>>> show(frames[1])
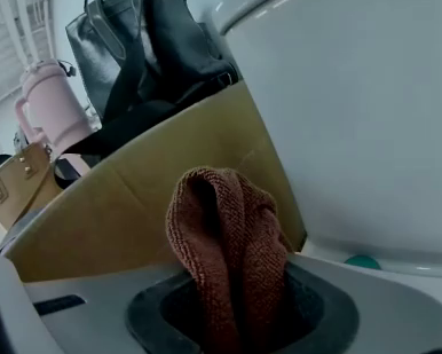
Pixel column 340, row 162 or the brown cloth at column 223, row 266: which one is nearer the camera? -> The brown cloth at column 223, row 266.
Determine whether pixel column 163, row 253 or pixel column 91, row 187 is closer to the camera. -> Pixel column 91, row 187.
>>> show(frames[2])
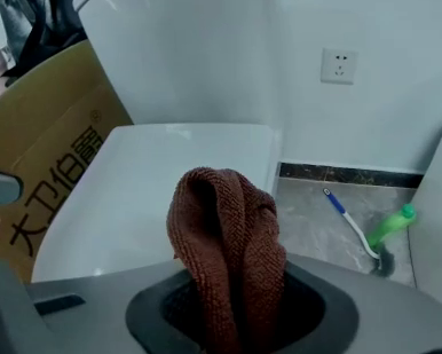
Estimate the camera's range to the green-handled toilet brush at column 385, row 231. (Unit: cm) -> 33.8 cm.
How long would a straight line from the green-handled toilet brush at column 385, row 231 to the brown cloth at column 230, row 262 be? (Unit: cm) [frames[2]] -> 51.9 cm.
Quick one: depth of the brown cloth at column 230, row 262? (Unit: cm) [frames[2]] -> 7.9 cm.
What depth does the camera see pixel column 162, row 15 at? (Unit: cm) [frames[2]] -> 18.2 cm.
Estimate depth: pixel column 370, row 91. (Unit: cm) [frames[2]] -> 30.8 cm.
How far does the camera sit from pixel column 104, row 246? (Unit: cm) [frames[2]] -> 21.6 cm.
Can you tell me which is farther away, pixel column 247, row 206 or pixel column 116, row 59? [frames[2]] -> Pixel column 116, row 59.
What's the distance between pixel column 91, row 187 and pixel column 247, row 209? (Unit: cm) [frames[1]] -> 16.4 cm.
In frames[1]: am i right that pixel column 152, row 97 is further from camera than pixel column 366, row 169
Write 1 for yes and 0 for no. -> 1
